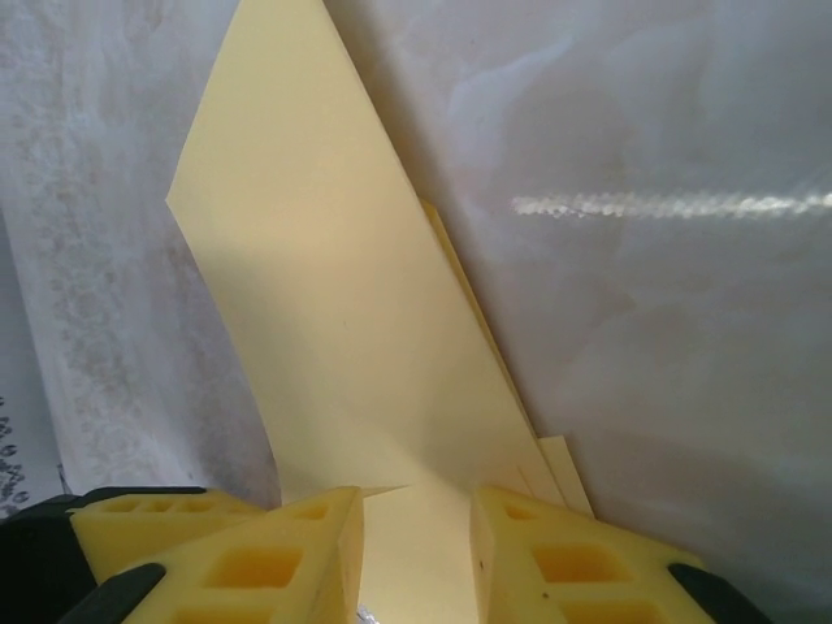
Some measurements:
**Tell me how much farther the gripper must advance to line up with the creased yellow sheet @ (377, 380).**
0.023 meters

